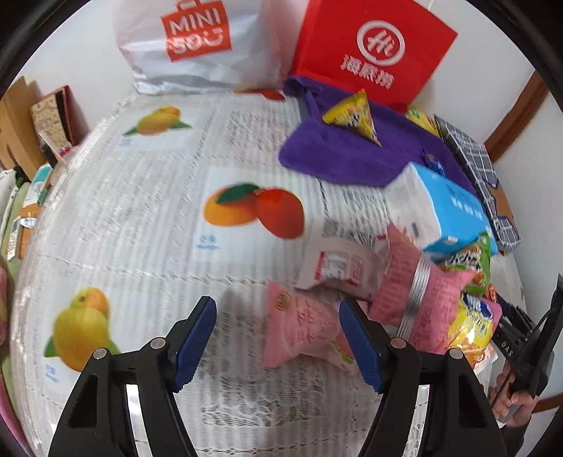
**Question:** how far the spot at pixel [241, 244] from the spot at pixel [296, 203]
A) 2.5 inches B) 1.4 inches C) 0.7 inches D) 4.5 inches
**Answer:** A

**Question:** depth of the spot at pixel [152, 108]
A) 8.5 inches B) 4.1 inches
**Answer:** A

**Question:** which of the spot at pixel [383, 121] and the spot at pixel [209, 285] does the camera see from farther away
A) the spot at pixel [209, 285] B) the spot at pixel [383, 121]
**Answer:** B

